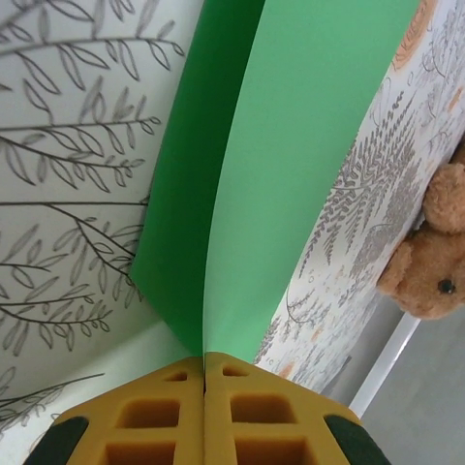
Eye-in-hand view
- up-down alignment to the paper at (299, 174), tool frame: Up 3.6 cm.
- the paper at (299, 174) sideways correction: Right 3.0 cm.
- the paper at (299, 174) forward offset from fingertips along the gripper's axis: 4.9 cm.
